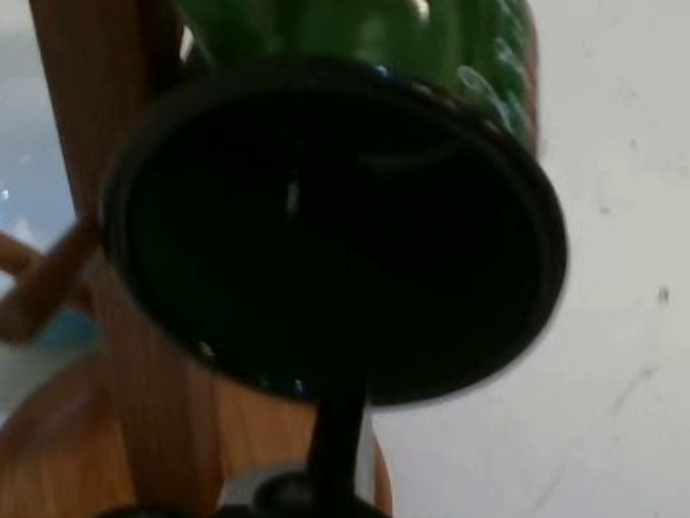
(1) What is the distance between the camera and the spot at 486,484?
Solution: 45.8cm
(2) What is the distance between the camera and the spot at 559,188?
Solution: 54.8cm
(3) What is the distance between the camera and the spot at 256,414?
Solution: 46.4cm
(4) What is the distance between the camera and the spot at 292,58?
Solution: 20.3cm
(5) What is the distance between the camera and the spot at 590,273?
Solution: 51.9cm
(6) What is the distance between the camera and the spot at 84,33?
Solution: 24.0cm
